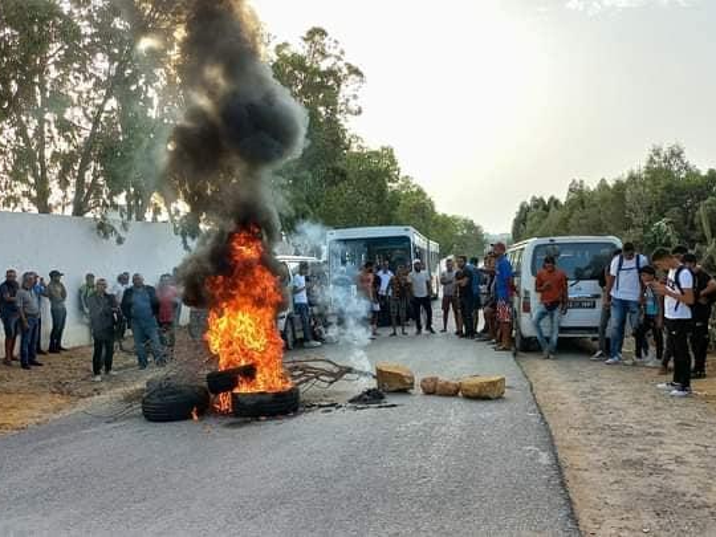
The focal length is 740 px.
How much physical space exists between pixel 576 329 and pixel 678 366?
3.67 meters

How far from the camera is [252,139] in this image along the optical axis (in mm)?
9556

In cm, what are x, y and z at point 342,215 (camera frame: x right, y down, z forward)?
(-100, -344, 4805)

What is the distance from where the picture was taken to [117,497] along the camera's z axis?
198 inches

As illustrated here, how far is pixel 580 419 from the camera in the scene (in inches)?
282

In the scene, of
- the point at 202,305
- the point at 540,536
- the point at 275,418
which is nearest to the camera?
the point at 540,536

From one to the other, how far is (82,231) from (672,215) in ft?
120

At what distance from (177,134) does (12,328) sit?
539 centimetres

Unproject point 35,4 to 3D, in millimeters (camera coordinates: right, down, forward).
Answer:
(-6569, -5368, 14868)

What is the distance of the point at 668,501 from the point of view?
467cm

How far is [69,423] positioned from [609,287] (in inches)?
308

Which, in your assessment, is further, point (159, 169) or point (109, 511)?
point (159, 169)

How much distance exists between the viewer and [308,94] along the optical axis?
28.7 metres

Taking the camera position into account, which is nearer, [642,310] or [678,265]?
[678,265]

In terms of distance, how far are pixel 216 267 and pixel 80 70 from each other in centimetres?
1024

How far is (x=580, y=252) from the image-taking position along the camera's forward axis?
12408mm

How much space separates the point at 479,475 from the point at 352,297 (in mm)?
11957

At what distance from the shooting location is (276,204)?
33.5 feet

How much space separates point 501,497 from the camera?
4757mm

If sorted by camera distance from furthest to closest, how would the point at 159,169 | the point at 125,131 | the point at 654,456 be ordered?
1. the point at 125,131
2. the point at 159,169
3. the point at 654,456

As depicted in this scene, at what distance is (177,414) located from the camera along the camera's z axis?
7.76m

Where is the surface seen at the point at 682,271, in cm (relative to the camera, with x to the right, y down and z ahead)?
(370, 3, 857)

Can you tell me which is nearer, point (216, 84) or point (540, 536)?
point (540, 536)
